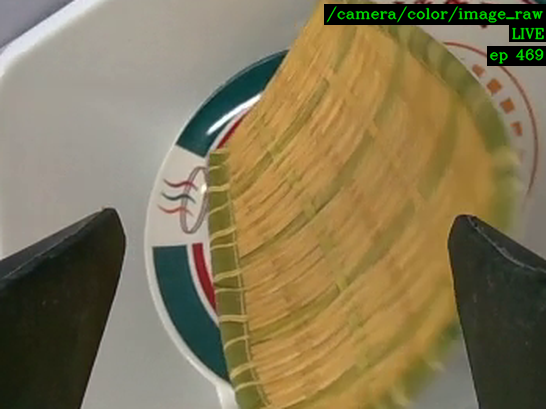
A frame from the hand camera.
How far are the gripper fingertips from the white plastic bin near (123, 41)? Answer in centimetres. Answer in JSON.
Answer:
{"result_cm": 24}
